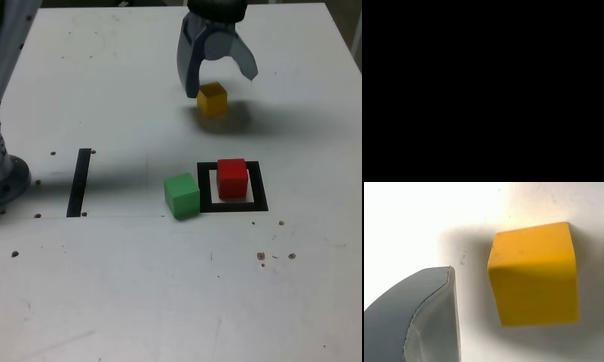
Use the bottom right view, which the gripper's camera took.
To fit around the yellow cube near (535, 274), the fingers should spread 0.04 meters.
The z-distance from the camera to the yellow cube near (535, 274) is 0.14 meters.
